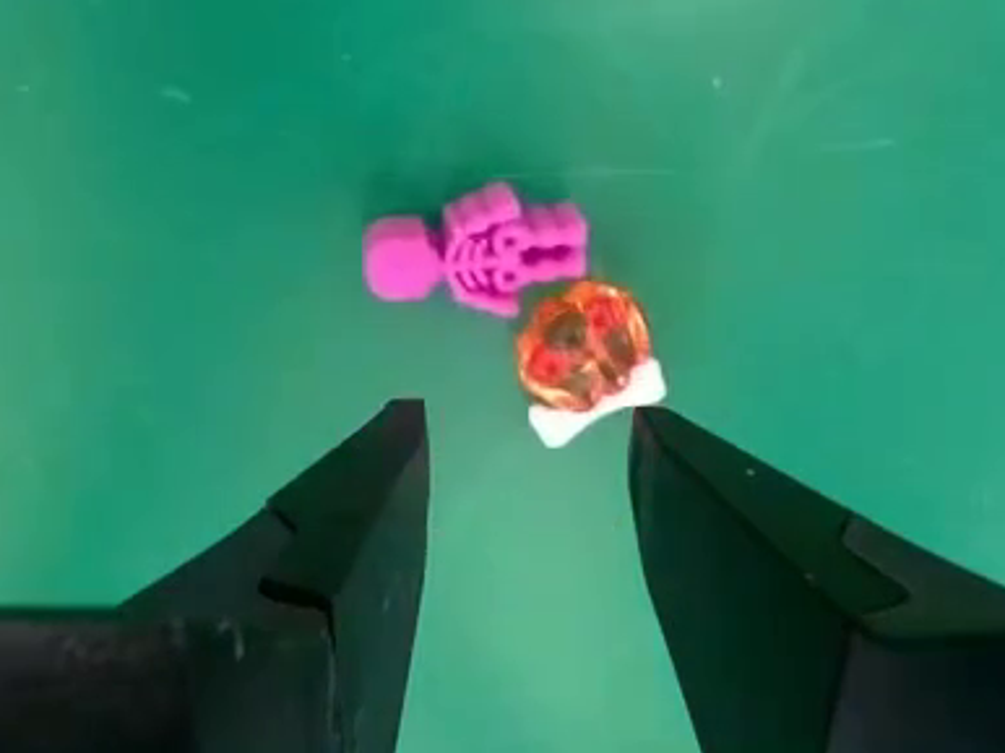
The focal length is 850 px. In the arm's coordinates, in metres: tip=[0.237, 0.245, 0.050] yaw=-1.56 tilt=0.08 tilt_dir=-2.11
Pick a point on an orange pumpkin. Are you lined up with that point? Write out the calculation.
Orange pumpkin: pixel (581, 340)
Going straight down, the gripper lands at: (516, 365)
Gap right in the picture ≈ 0.009 m
Gap up in the picture ≈ 0.006 m
Picture right, in the arm's axes = (cos(yaw), sin(yaw)) = (cos(-1.56), sin(-1.56)) = (0.011, -1.000)
Picture up, in the arm's axes = (-sin(yaw), cos(yaw)) = (1.000, 0.011)
Move = gap right × picture right + gap up × picture up = 0.009 × (0.011, -1.000) + 0.006 × (1.000, 0.011) = (0.006, -0.009) m
Goal = tip + move = (0.237, 0.245) + (0.006, -0.009) = (0.243, 0.236) m
Length of the move = √(0.006² + (-0.009)²) = 0.011 m
Lined up (within 0.02 m)? 0.011 < 0.02, so yes
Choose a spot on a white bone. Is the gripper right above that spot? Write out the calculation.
White bone: pixel (594, 410)
Going straight down, the gripper lands at: (516, 365)
Gap right in the picture ≈ 0.011 m
Gap up in the picture ≈ -0.005 m
Picture right, in the arm's axes = (cos(yaw), sin(yaw)) = (cos(-1.56), sin(-1.56)) = (0.011, -1.000)
Picture up, in the arm's axes = (-sin(yaw), cos(yaw)) = (1.000, 0.011)
Move = gap right × picture right + gap up × picture up = 0.011 × (0.011, -1.000) + (-0.005) × (1.000, 0.011) = (-0.005, -0.011) m
Goal = tip + move = (0.237, 0.245) + (-0.005, -0.011) = (0.232, 0.234) m
Length of the move = √((-0.005)² + (-0.011)²) = 0.012 m
Lined up (within 0.02 m)? 0.012 < 0.02, so yes
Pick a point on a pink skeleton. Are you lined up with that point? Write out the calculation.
Pink skeleton: pixel (472, 251)
Going straight down, the gripper lands at: (516, 365)
Gap right in the picture ≈ -0.007 m
Gap up in the picture ≈ 0.018 m
Picture right, in the arm's axes = (cos(yaw), sin(yaw)) = (cos(-1.56), sin(-1.56)) = (0.011, -1.000)
Picture up, in the arm's axes = (-sin(yaw), cos(yaw)) = (1.000, 0.011)
Move = gap right × picture right + gap up × picture up = -0.007 × (0.011, -1.000) + 0.018 × (1.000, 0.011) = (0.018, 0.007) m
Goal = tip + move = (0.237, 0.245) + (0.018, 0.007) = (0.255, 0.252) m
Length of the move = √(0.018² + 0.007²) = 0.019 m
Lined up (within 0.02 m)? 0.019 < 0.02, so yes
